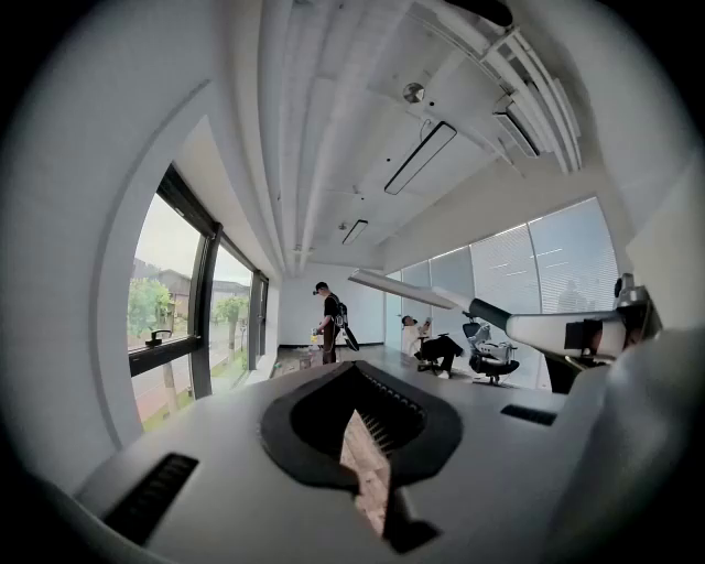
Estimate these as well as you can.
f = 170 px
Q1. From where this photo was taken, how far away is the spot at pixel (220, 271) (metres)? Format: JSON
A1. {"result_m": 1.46}

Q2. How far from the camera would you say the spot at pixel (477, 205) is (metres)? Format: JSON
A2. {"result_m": 2.31}

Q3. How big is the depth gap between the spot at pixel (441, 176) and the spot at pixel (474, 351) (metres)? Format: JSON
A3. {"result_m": 0.40}

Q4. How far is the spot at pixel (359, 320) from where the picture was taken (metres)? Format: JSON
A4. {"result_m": 5.04}

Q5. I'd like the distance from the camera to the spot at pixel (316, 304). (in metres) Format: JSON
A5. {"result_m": 4.62}

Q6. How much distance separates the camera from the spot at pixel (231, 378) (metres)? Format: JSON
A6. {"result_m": 1.77}

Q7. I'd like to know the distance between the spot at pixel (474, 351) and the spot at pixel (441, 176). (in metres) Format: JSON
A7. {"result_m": 2.81}

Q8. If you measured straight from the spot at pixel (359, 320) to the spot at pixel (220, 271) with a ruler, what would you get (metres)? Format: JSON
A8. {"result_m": 4.12}

